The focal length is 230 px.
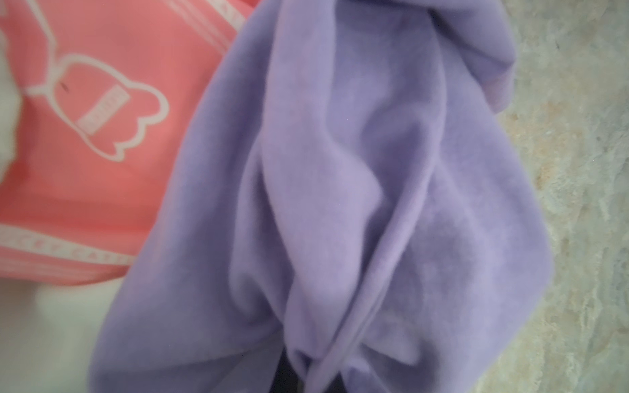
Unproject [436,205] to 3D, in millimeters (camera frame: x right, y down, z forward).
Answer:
(35, 2, 66)

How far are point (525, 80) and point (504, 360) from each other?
0.245 metres

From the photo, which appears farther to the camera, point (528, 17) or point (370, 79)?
point (528, 17)

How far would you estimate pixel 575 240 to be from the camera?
0.745 ft

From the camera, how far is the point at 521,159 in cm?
22.2

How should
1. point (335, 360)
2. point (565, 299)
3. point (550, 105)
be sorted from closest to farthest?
point (335, 360) → point (565, 299) → point (550, 105)

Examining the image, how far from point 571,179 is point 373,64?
0.293 metres

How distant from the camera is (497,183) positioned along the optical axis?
72 mm

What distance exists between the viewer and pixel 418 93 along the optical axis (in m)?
0.065

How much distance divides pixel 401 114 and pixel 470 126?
2.4cm

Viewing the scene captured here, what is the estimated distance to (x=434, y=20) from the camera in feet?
0.223

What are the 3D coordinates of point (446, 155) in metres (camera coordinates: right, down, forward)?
(0.040, -0.011, 0.070)

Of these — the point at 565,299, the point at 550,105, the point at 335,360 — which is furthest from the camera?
the point at 550,105

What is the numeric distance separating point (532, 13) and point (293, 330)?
0.367m

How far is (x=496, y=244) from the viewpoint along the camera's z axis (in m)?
0.070

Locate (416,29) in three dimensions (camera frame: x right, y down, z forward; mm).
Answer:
(29, -44, 66)

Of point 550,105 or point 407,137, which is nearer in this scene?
point 407,137

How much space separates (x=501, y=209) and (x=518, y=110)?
0.741 ft

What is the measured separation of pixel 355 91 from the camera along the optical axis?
6.5 centimetres

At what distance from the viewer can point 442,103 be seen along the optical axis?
0.065m

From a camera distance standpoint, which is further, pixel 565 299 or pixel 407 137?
pixel 565 299

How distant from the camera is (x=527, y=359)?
0.198 metres

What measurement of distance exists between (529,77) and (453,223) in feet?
0.899
